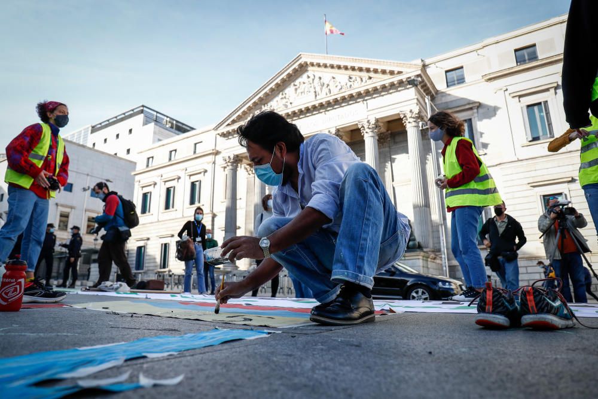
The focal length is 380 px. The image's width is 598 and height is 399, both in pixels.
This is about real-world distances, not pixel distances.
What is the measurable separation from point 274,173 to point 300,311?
146 cm

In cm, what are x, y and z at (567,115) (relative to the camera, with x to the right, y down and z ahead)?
(141, -44, 198)

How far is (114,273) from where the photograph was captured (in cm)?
2975

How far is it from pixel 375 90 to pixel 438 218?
706 centimetres

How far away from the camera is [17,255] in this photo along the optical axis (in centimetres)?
256

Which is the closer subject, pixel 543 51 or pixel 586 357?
pixel 586 357

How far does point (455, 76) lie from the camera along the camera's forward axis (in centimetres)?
2000

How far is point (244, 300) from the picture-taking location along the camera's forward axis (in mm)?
5133

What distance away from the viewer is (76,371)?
2.48 feet

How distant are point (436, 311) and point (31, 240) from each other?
4.04 metres

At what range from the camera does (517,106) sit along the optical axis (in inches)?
698

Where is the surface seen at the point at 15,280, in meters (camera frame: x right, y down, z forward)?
(-1.76, 0.50, 2.36)

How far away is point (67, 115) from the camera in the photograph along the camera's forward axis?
175 inches

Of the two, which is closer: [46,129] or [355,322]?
[355,322]

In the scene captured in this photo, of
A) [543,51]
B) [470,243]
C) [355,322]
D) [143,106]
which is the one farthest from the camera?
[143,106]

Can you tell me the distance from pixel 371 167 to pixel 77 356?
1517mm

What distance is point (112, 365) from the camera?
31.9 inches

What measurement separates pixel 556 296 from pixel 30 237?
4538 millimetres

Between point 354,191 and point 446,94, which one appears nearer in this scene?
point 354,191

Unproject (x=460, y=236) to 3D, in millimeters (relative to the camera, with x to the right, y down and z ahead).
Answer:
(1729, 398, 4070)

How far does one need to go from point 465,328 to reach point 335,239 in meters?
0.84

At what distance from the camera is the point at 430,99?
20.0 metres

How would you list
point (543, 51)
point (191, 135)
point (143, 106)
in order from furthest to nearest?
point (143, 106) > point (191, 135) > point (543, 51)
